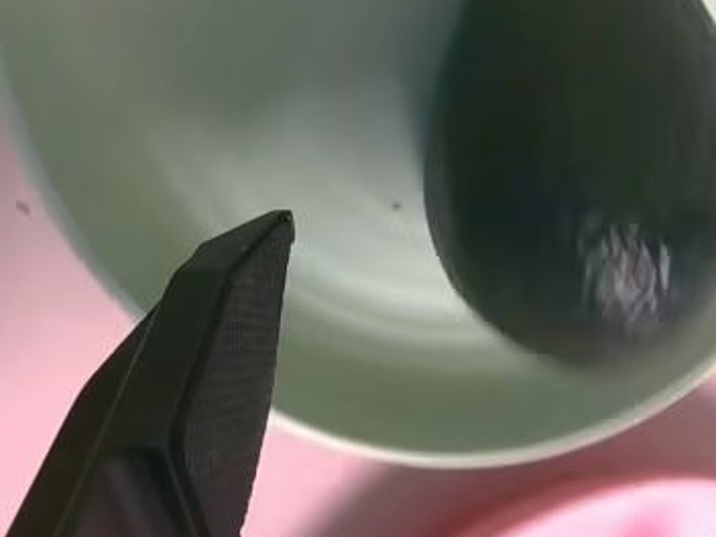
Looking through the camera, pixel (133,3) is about 5.6in away.
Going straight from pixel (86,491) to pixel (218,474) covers 0.8in.
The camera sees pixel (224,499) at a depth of 3.9in.
